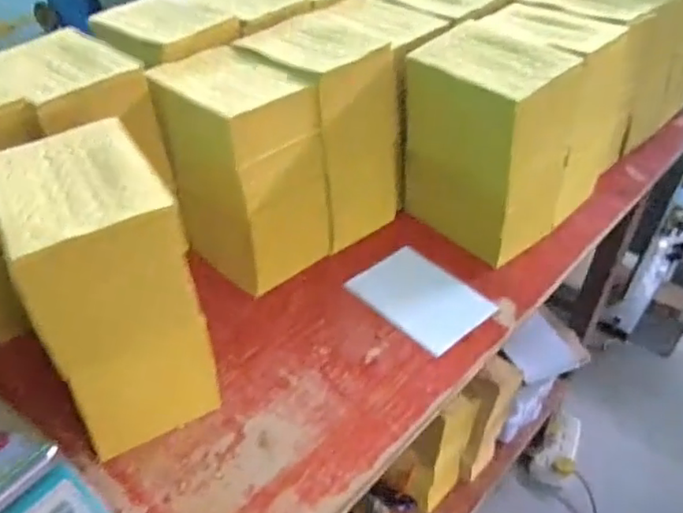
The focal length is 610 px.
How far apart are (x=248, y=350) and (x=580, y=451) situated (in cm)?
115.9

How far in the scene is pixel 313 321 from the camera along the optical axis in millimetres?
679

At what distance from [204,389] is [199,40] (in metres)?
0.405

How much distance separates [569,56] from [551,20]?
114mm

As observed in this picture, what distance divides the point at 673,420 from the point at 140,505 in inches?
57.93

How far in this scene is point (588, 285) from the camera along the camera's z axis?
1127 millimetres

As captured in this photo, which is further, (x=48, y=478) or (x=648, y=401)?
(x=648, y=401)

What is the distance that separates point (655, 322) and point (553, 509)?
648 mm

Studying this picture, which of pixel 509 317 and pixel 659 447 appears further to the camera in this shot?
pixel 659 447

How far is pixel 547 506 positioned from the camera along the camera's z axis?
1426 mm

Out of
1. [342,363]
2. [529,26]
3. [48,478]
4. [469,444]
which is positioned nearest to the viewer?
[48,478]

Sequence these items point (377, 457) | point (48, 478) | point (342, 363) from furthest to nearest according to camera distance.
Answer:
point (342, 363) > point (377, 457) > point (48, 478)

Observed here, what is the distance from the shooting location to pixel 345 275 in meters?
0.736

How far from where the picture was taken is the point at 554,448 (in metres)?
1.488

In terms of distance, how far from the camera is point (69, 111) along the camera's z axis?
593mm

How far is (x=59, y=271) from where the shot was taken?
0.439m

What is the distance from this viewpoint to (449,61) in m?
0.691

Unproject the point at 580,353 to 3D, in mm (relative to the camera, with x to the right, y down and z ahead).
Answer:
(424, 172, 1086)

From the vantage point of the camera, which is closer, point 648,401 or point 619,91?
point 619,91

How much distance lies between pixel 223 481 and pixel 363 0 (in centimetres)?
62.6

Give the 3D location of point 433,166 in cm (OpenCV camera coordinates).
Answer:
(11.4, -11.2, 76.1)

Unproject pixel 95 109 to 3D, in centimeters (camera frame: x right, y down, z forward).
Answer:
(-24.3, -14.5, 60.3)

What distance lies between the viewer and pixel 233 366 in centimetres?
63.2
